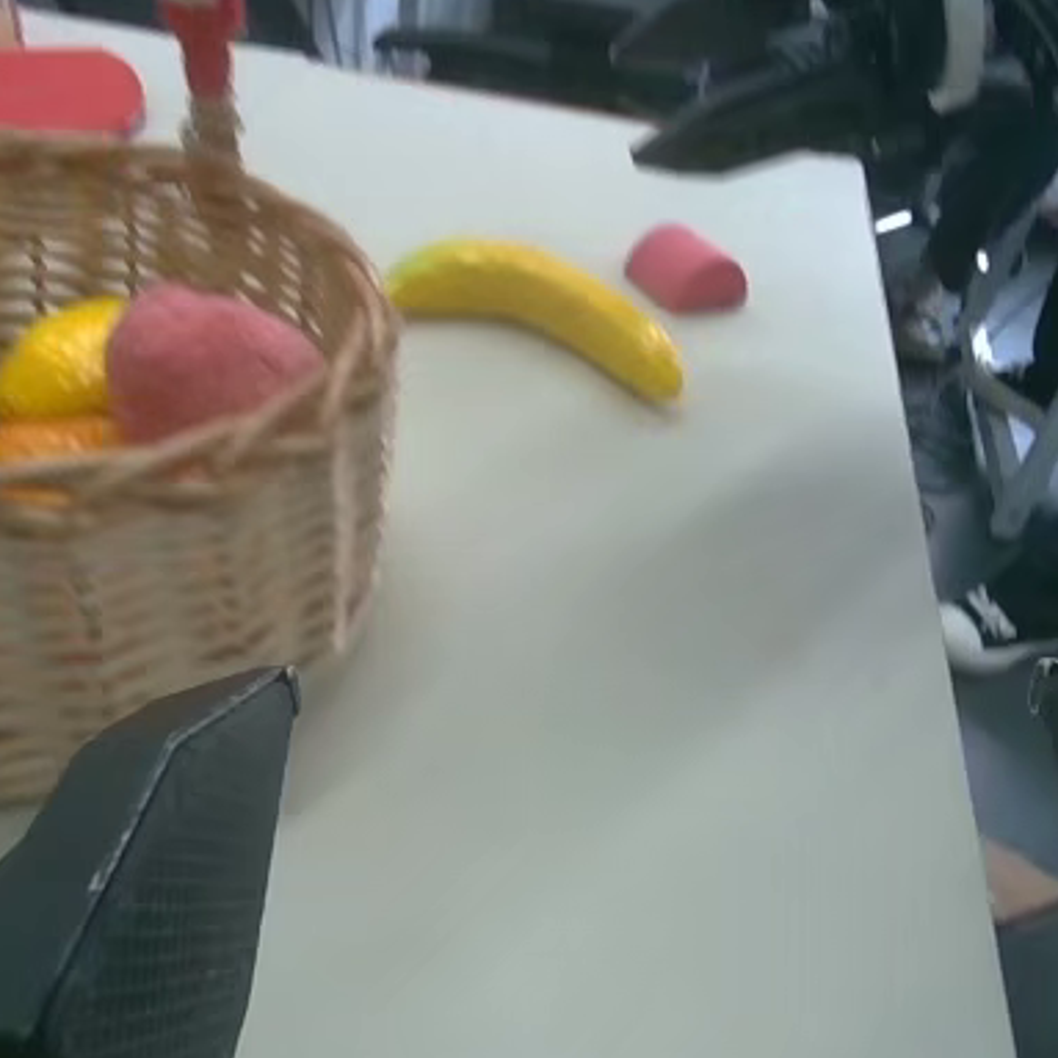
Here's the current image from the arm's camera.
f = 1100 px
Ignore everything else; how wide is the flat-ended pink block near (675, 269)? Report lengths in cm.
3.9 cm

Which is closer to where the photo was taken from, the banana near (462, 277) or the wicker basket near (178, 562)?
the wicker basket

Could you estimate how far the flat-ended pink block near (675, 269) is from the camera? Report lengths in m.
0.536 m

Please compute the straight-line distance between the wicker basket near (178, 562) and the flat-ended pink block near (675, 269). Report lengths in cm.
37.2 cm

